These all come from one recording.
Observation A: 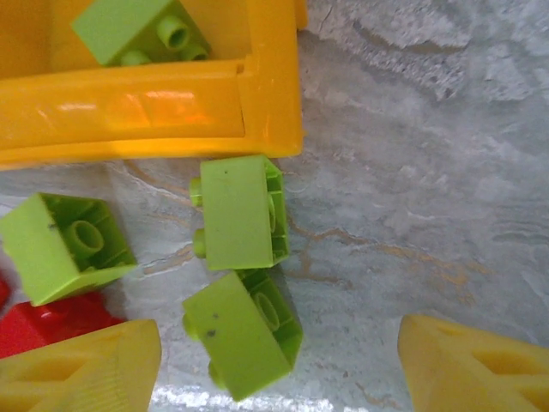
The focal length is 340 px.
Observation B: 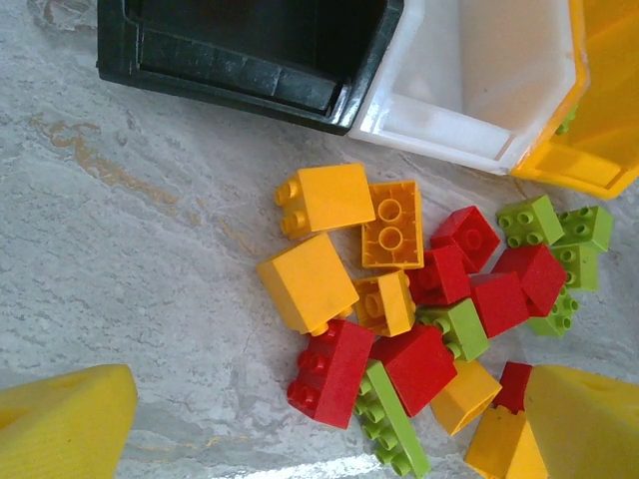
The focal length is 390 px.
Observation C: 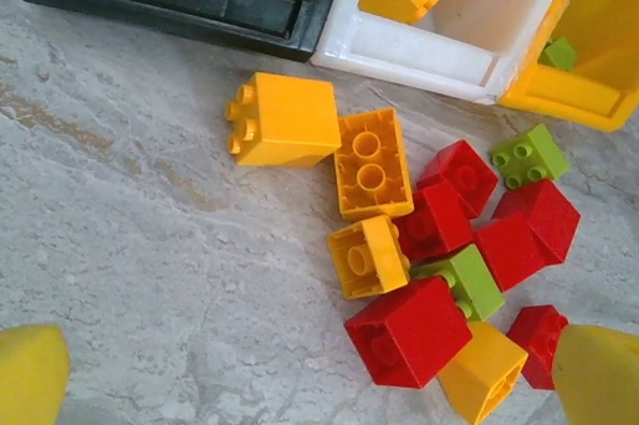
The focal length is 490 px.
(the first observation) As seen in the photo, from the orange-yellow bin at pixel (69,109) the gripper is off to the right.
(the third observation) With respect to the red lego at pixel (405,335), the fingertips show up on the left side of the frame.
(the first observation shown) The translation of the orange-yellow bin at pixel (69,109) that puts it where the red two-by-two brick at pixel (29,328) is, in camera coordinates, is 0.02 metres to the left, 0.07 metres down and 0.01 metres forward.
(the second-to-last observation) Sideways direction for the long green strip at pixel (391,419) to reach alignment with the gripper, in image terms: left.
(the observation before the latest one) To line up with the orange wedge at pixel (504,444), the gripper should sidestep right.
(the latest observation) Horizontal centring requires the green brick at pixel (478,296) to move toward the left.
